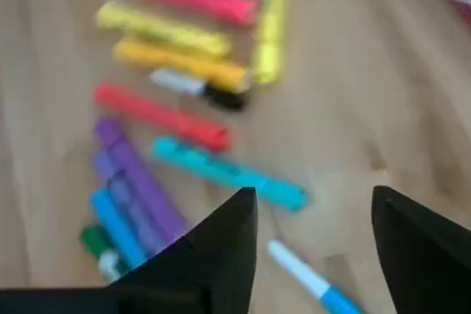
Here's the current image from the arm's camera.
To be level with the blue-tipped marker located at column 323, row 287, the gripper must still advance 104mm.
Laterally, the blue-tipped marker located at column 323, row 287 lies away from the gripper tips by 15mm to the right.
